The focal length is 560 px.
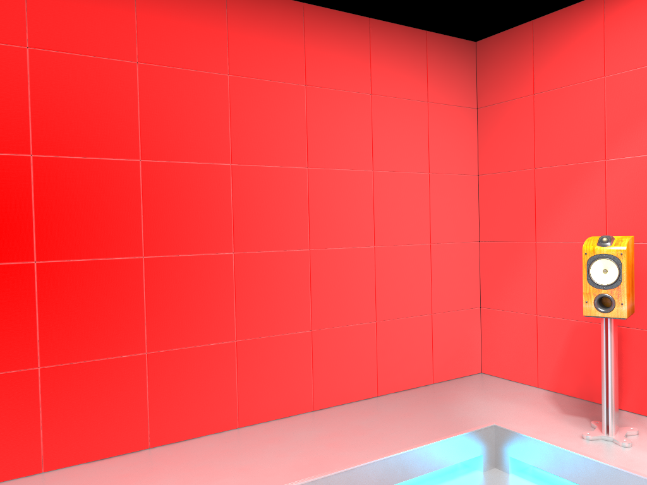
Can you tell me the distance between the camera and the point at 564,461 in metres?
2.79

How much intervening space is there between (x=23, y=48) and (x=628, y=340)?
358 centimetres

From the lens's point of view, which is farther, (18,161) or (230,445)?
(230,445)

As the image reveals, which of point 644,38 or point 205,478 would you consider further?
point 644,38

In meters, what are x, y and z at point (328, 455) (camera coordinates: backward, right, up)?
(-2.79, 0.03, -1.06)

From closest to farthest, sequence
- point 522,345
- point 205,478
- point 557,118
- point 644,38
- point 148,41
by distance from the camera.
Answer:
point 205,478
point 148,41
point 644,38
point 557,118
point 522,345

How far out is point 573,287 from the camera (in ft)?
11.8

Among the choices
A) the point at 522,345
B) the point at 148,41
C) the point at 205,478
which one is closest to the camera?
the point at 205,478

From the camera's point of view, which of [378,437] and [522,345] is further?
[522,345]

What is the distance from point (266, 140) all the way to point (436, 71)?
4.87 feet

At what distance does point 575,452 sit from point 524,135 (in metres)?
2.10

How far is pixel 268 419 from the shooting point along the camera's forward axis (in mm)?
3289

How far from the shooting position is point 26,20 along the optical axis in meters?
2.60

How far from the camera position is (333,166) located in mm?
3520

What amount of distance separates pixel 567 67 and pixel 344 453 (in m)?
2.72

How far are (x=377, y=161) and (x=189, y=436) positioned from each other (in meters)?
2.03

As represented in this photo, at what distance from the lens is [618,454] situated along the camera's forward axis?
271 centimetres

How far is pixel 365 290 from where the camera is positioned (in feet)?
12.0

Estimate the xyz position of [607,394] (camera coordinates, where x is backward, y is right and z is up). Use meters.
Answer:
(-2.92, 1.48, -0.79)

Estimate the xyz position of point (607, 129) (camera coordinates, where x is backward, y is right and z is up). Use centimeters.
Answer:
(-336, 170, 68)

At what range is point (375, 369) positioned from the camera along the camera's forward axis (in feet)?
12.2

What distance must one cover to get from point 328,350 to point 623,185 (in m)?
2.02

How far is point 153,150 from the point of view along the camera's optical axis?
2.92 meters
